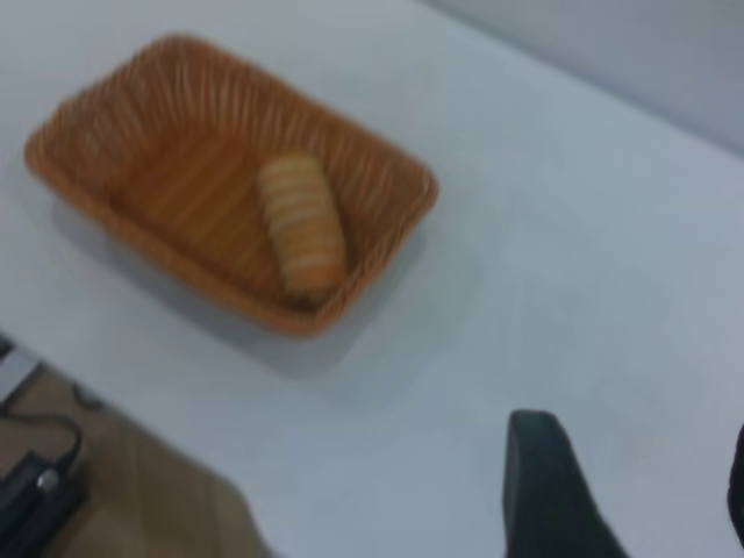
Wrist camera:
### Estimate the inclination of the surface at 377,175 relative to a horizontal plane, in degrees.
70 degrees

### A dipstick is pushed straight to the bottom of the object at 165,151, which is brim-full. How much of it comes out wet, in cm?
8.4 centimetres

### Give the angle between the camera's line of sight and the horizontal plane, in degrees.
60 degrees

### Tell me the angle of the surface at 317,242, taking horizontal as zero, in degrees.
2 degrees

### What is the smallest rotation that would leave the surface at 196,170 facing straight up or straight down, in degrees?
0 degrees

